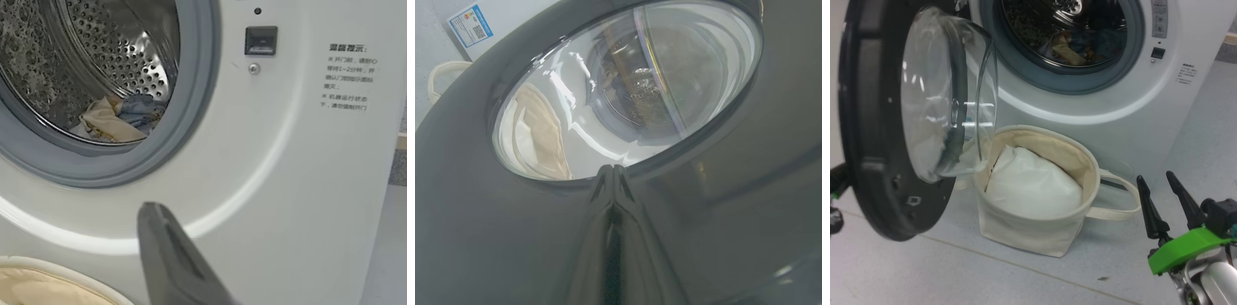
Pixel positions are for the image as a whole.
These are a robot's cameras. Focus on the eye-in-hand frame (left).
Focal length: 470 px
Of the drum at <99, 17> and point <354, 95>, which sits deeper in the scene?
That's the drum at <99, 17>.
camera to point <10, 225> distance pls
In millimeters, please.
572 mm or so.
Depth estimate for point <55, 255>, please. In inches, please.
Roughly 22.2 in from the viewpoint.
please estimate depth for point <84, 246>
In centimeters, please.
Point <84, 246> sits about 54.3 cm away.
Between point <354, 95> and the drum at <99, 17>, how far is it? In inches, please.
Around 21.2 in.
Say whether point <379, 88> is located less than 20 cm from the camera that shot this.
no
